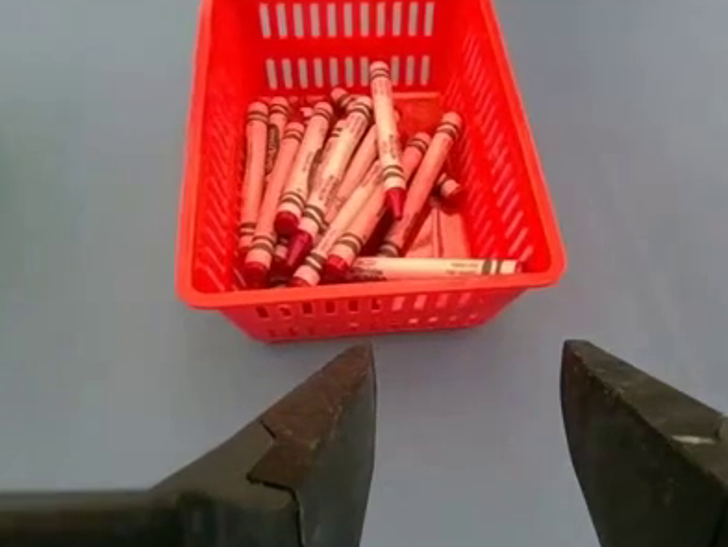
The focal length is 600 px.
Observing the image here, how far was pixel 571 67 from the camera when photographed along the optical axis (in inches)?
11.93

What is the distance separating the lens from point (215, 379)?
0.713 feet

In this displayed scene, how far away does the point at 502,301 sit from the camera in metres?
0.192

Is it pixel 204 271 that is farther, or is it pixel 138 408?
pixel 138 408

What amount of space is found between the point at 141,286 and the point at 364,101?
117mm

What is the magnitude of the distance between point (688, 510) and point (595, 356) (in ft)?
0.114

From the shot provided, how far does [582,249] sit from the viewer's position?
0.246 m

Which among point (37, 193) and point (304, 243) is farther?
point (37, 193)

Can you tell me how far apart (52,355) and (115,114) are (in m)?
0.119

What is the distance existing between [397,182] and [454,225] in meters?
0.037

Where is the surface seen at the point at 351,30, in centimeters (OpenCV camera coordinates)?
(-0.5, -10.4, 26.0)

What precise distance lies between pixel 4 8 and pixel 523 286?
0.305 metres

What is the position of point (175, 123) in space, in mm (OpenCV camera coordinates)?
(-85, -68, 280)

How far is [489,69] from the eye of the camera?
22.7cm

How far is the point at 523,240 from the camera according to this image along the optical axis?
19.7cm

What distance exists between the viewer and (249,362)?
22.1 centimetres

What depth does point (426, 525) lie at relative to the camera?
0.628 feet

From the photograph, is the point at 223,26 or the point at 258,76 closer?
the point at 223,26

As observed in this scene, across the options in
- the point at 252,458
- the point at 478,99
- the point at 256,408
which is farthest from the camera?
the point at 478,99

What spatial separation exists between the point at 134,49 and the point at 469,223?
7.51 inches

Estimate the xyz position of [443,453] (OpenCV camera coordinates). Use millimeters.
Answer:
(28, 62, 204)

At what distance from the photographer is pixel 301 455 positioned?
0.067 m

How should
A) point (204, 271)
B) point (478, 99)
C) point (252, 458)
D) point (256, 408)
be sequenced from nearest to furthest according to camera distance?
point (252, 458), point (204, 271), point (256, 408), point (478, 99)
